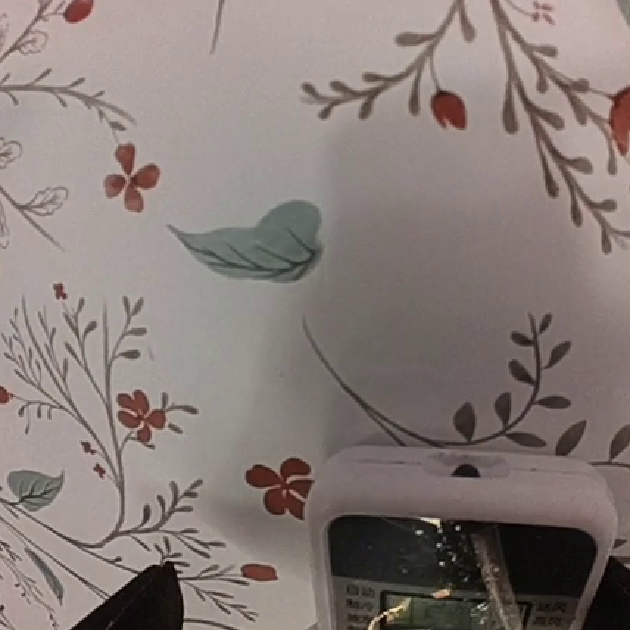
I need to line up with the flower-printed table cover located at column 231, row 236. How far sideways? left 2.5 centimetres
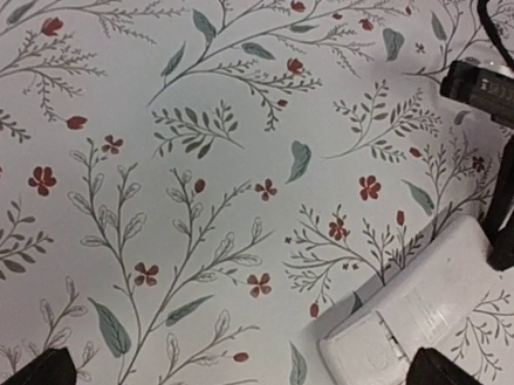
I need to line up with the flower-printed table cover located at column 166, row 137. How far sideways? left 4.3 centimetres
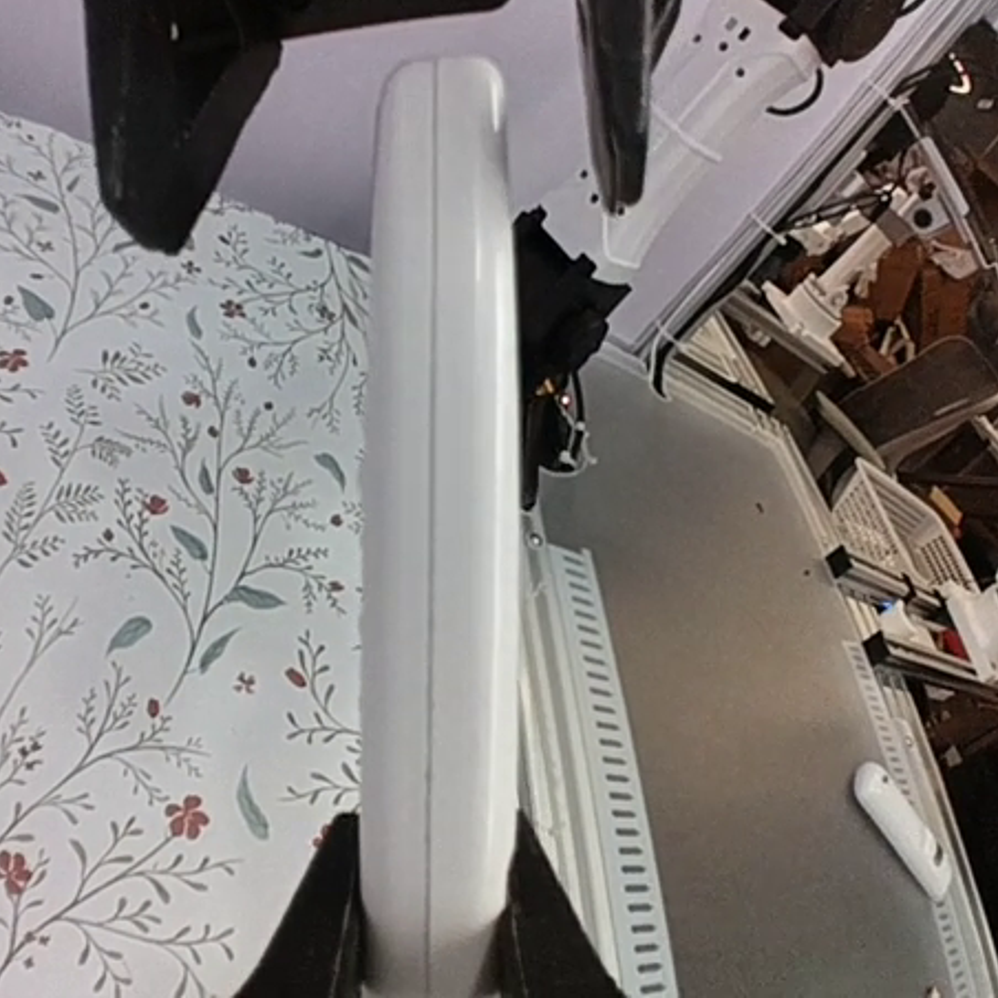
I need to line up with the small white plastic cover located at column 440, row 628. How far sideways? right 0.1 centimetres
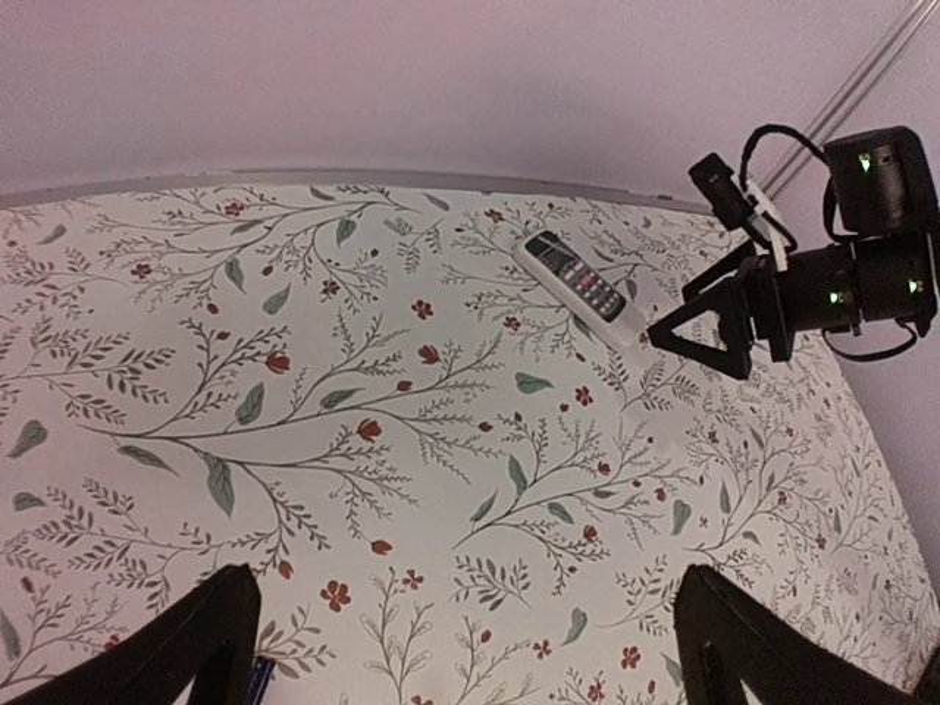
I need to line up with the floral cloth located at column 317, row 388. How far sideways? left 9.5 centimetres
